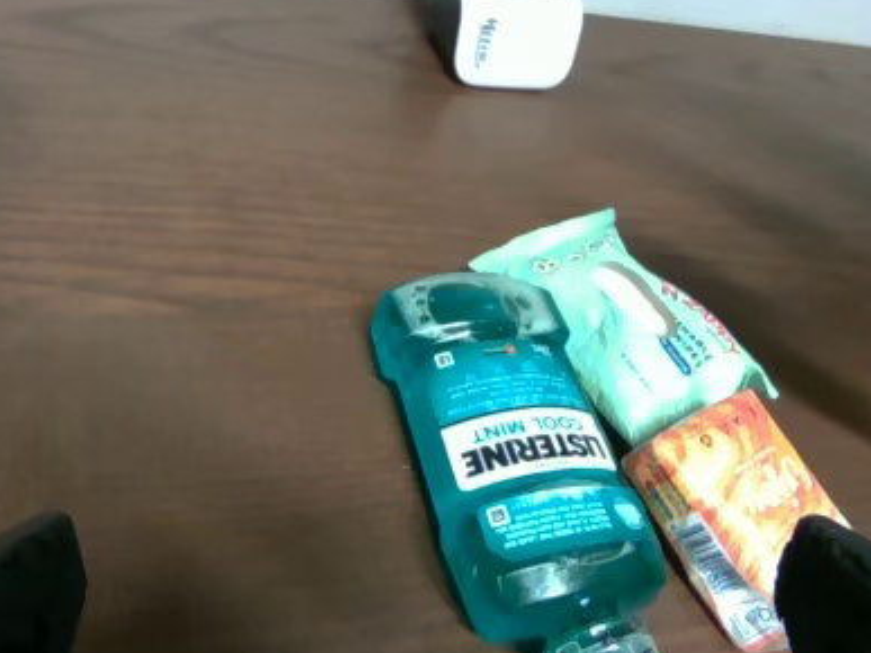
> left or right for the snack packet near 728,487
right
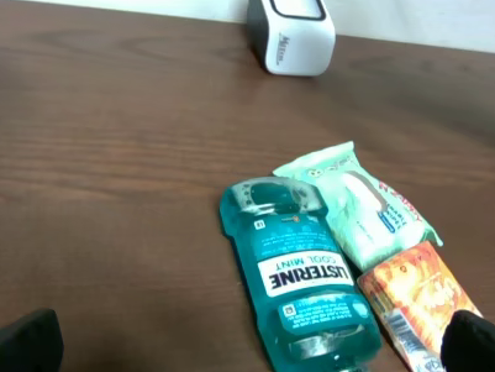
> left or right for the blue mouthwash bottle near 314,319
right
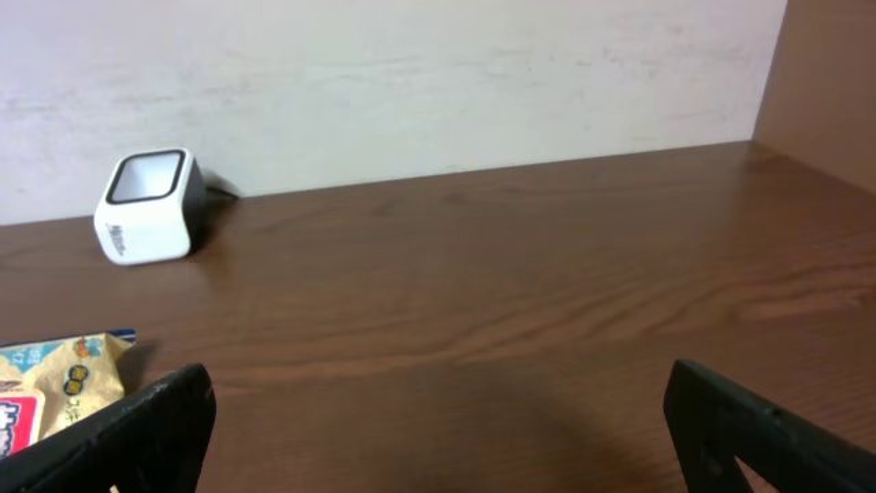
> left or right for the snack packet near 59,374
left
